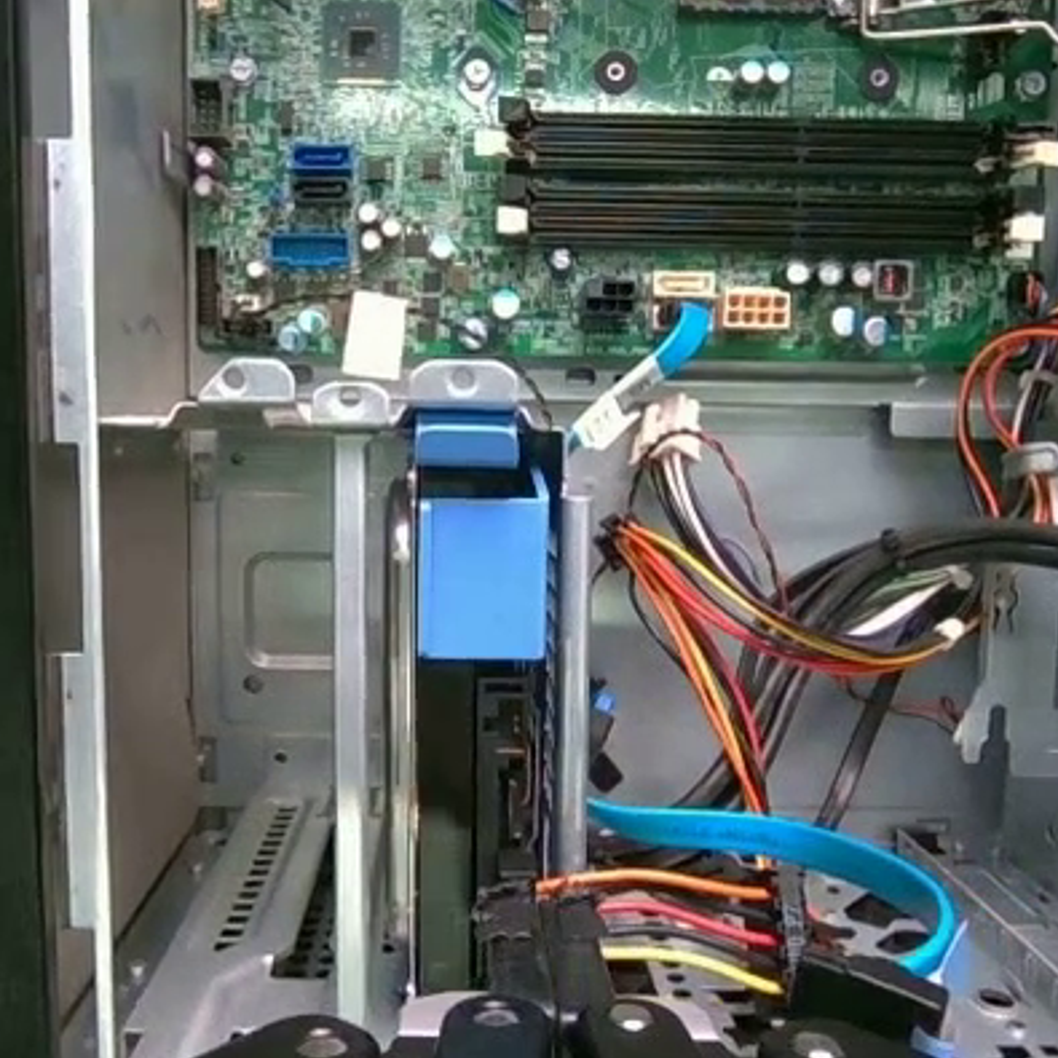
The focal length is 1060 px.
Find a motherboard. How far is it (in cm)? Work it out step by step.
Position in the image: (523, 119)
Opposite edges: (188, 124), (1043, 124)
Apparent size = 1043 - 188 = 855 px
Actual size ~ 24.0 cm
Depth = focal length * actual size / apparent size = 1060 * 24.0 / 855 = 29.8 cm
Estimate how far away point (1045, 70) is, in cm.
30.2
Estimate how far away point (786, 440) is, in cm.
32.3
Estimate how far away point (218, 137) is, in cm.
29.4
